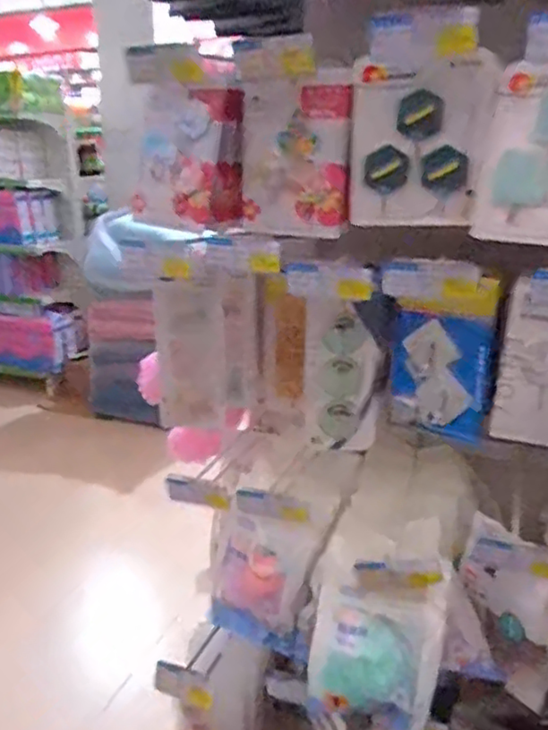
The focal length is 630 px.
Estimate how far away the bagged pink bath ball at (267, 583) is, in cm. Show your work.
Opposite edges: (273, 518), (249, 640)
Actual size ≈ 17.4 cm
Apparent size = √((273 − 249)² + (640 − 518)²) = 124 px
Depth = focal length × actual size ÷ apparent size = 630 × 17.4 ÷ 124 = 88.4 cm
